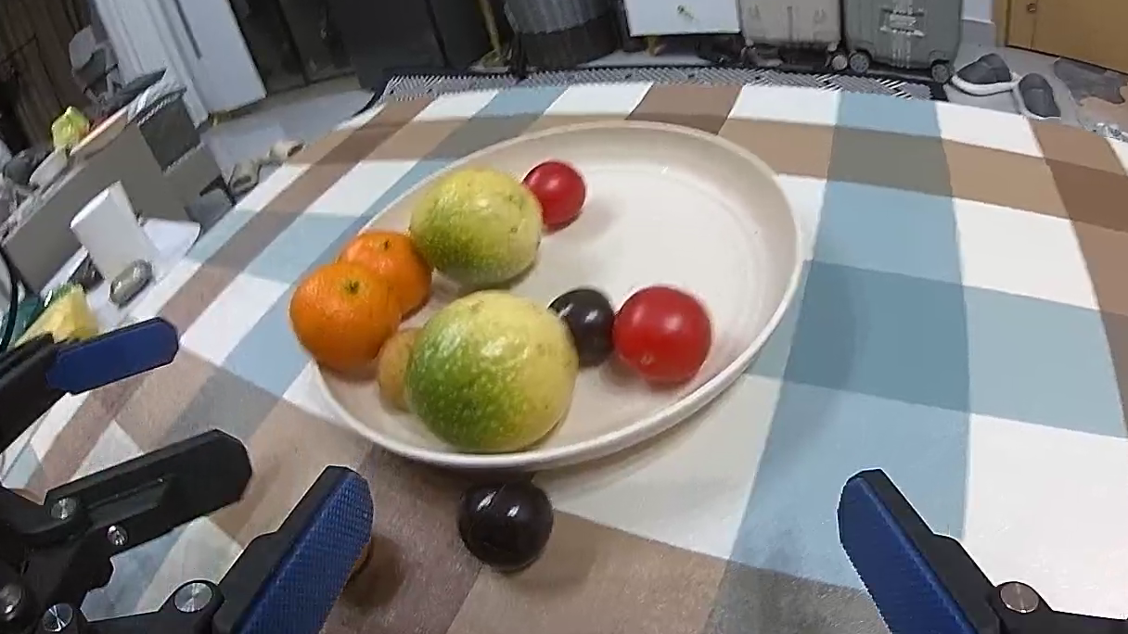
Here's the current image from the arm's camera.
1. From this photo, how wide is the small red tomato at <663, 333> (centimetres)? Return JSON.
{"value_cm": 3.0}
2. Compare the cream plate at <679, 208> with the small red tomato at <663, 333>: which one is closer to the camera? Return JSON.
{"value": "small red tomato"}
